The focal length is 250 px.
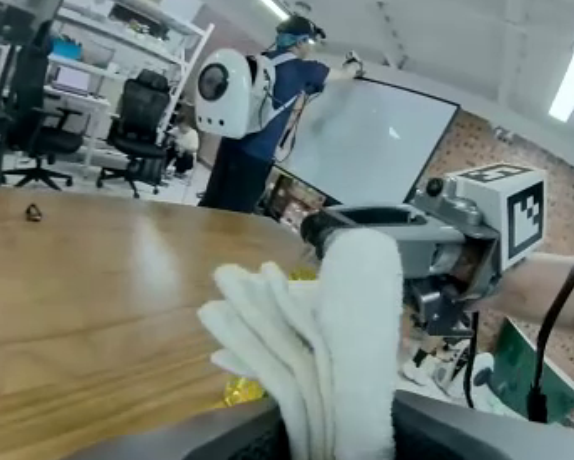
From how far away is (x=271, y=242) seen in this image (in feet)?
2.242

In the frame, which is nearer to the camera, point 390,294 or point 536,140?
point 390,294

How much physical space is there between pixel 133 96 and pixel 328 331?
302.6 cm

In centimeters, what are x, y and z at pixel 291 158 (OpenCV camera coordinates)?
(2.4, -55.5, 198.9)

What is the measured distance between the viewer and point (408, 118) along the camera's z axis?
1409 millimetres

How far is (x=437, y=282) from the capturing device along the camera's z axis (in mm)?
159

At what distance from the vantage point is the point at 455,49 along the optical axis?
2194mm

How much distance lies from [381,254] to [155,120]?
305.9 cm

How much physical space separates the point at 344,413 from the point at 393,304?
41 mm

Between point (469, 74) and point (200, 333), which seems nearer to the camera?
point (200, 333)

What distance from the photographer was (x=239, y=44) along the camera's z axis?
5.094 meters

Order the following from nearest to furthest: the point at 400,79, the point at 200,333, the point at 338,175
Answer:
the point at 200,333
the point at 338,175
the point at 400,79

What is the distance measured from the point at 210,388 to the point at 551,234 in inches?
125.44

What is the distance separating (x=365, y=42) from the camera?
10.481 feet

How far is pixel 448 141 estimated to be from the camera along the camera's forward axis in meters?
2.565

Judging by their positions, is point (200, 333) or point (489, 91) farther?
point (489, 91)

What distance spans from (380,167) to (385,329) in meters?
1.578

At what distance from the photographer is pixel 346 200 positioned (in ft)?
5.339

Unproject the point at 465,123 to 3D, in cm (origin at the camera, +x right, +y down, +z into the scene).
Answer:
(200.9, -134.1, 246.2)

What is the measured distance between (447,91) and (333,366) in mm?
3676

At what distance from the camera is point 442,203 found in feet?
0.610

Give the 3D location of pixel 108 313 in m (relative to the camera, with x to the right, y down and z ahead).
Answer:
(-0.204, 0.085, 0.258)

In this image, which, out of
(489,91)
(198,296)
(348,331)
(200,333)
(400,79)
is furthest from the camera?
(400,79)
